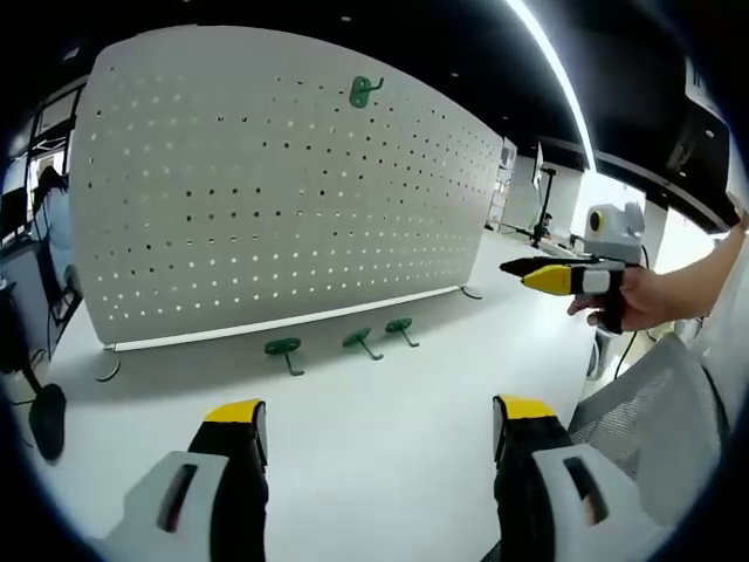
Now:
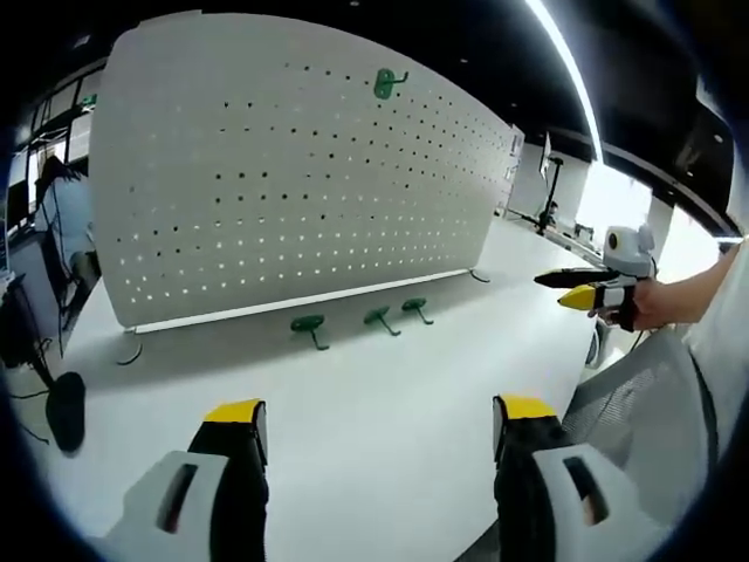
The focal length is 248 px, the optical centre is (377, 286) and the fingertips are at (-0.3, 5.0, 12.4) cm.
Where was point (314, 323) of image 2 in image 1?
[289, 346]
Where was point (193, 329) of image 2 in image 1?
[172, 349]
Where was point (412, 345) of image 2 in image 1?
[398, 367]
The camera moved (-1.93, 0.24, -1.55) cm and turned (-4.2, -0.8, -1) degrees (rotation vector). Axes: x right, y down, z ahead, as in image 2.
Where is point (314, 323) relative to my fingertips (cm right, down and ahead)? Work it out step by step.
In image 1: (289, 346)
Lens distortion: too large to triangulate
Estimated depth ≈ 29.9 cm
Right of the camera ≈ -7.9 cm
Down from the camera ≈ 4.6 cm
From the fingertips = (right, down, depth) - fingertips = (-7.9, 4.6, 29.9) - (-0.3, 5.0, 12.4) = (-7.6, -0.4, 17.5) cm
Between the fingers? no
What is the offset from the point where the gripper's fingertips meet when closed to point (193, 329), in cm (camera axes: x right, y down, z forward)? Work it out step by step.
In image 1: (172, 349)
Lens distortion: too large to triangulate
Estimated depth ≈ 24.6 cm
Right of the camera ≈ -23.3 cm
Down from the camera ≈ 5.5 cm
From the fingertips = (right, down, depth) - fingertips = (-23.3, 5.5, 24.6) - (-0.3, 5.0, 12.4) = (-23.0, 0.5, 12.2) cm
Between the fingers? no
